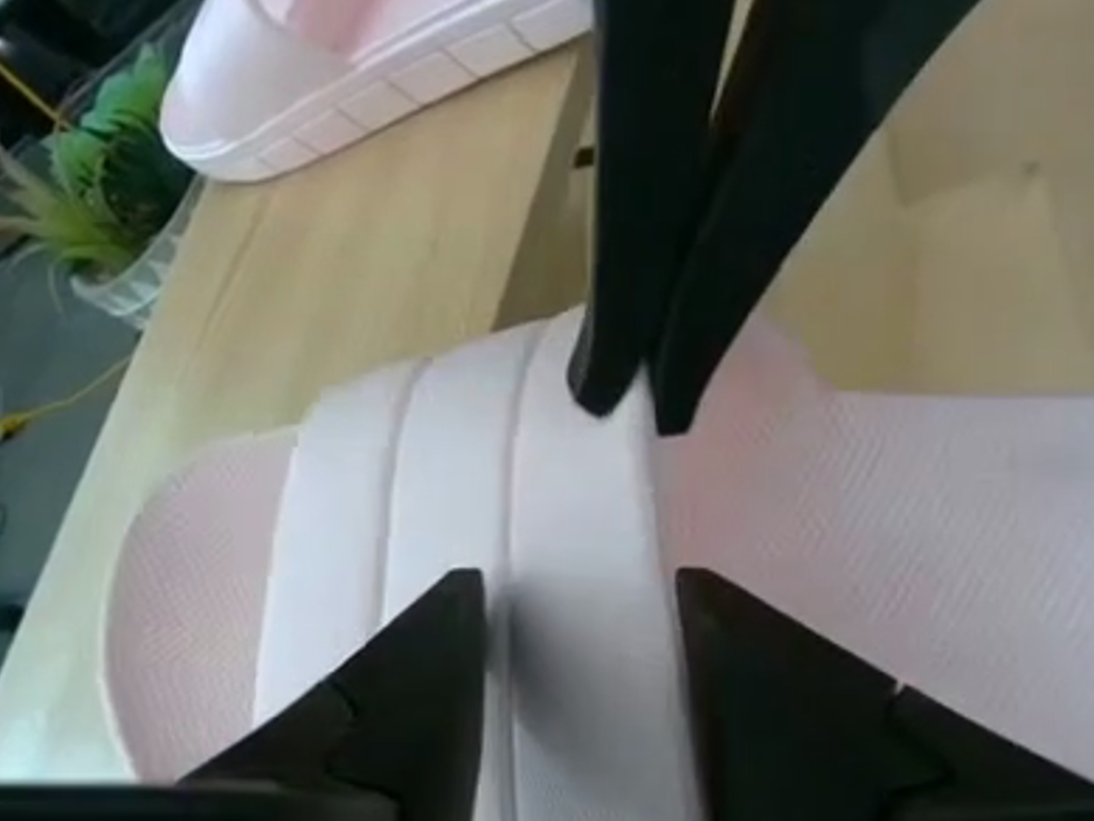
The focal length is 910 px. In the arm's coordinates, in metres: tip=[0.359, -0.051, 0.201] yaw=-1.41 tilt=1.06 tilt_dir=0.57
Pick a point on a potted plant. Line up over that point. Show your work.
Potted plant: at (99, 217)
Going straight down, the gripper lands at: (569, 628)
Offset right in the picture ~ -0.293 m
Offset up in the picture ~ 0.316 m
Picture right, in the arm's axes = (cos(yaw), sin(yaw)) = (cos(-1.41), sin(-1.41)) = (0.160, -0.987)
Picture up, in the arm's axes = (-sin(yaw), cos(yaw)) = (0.987, 0.160)
Move = offset right * picture right + offset up * picture up = -0.293 * (0.160, -0.987) + 0.316 * (0.987, 0.160) = (0.265, 0.340) m
New position = tip + move = (0.359, -0.051) + (0.265, 0.340) = (0.624, 0.289) m
Distance to move = sqrt(0.265**2 + 0.340**2) = 0.431 m
Lined up already (within 0.02 m)? 0.431 >= 0.02, so no
